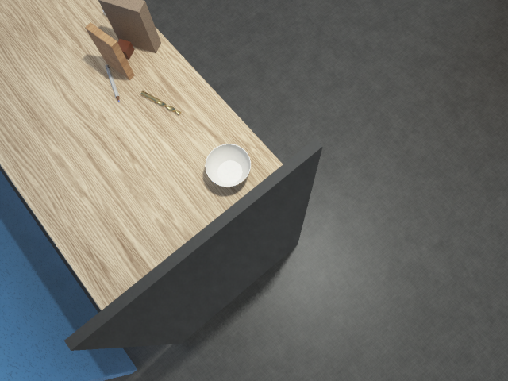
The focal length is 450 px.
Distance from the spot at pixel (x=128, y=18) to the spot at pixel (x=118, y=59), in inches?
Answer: 3.9
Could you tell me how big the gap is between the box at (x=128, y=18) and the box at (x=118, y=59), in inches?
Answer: 2.0
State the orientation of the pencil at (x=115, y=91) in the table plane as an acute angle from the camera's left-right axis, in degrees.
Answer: 68
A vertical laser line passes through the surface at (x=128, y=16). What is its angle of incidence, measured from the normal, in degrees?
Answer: 90
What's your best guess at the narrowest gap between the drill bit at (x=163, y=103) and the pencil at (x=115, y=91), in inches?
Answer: 2.1
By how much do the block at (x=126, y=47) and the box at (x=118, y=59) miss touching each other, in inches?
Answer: 0.6
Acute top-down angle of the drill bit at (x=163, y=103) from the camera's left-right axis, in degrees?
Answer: 31
